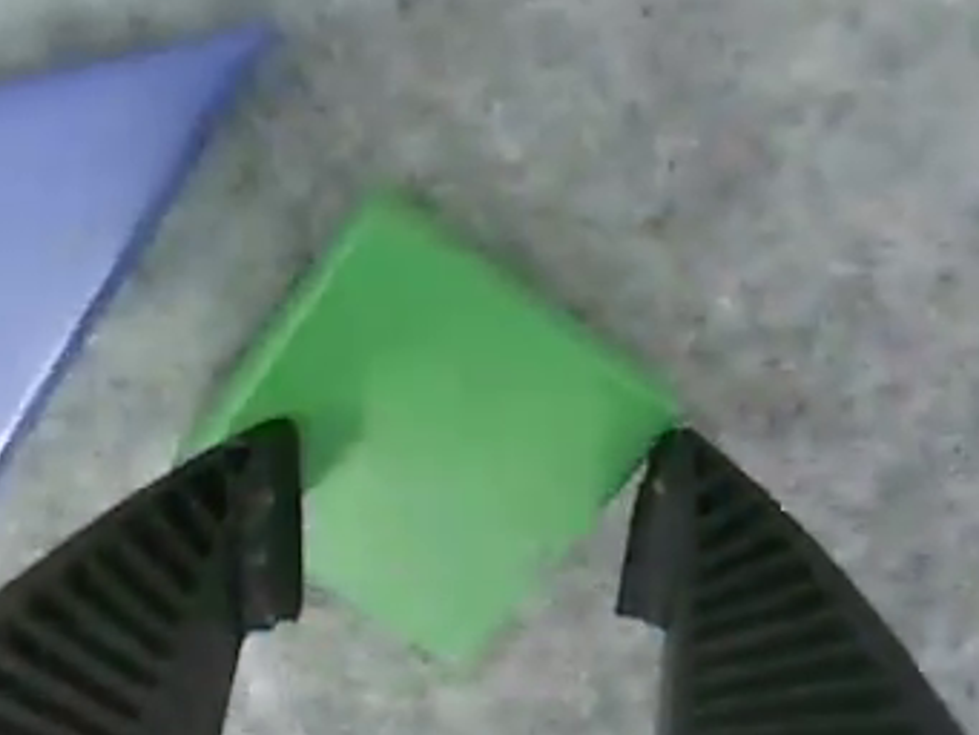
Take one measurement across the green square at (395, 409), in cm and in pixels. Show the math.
True span: about 3.6 cm
Edges: (278, 317), (566, 545)
Span in the image = sqrt((566 - 278)^2 + (545 - 317)^2) = 367 px
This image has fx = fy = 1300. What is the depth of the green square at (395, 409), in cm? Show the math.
Depth = focal length * true span / span in the image = 1300 * 3.6 / 367 = 12.8 cm
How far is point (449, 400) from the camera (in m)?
0.123
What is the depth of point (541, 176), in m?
0.125
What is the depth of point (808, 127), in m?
0.122
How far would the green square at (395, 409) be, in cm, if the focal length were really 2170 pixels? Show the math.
Depth = focal length * true span / span in the image = 2170 * 3.6 / 367 = 21.3 cm
